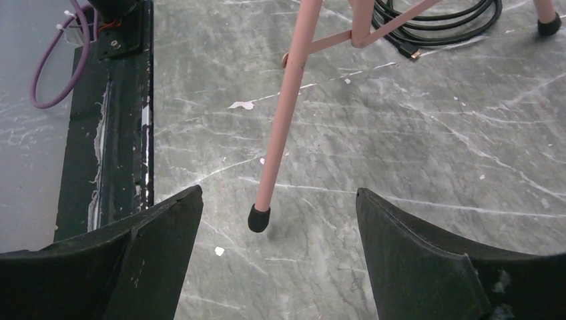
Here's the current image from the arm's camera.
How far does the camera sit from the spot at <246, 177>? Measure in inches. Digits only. 12.8
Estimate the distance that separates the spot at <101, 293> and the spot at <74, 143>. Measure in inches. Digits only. 15.6
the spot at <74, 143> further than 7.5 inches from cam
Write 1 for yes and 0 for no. 1
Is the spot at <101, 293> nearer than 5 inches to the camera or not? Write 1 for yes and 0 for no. 1
